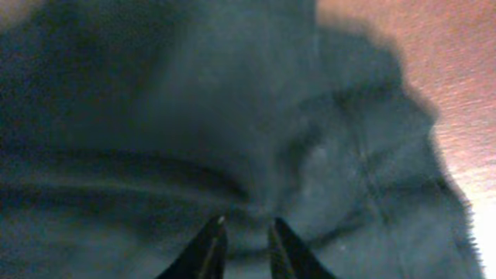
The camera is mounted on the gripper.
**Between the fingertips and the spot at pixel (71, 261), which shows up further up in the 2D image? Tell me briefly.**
In the 2D image, the fingertips appear further up.

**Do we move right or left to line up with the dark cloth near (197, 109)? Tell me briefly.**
left

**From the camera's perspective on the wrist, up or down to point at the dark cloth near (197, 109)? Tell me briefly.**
Move the hand up.

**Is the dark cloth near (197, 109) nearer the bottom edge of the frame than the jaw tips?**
No.

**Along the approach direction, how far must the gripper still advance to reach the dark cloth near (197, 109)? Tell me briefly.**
The dark cloth near (197, 109) is 0.058 m ahead.

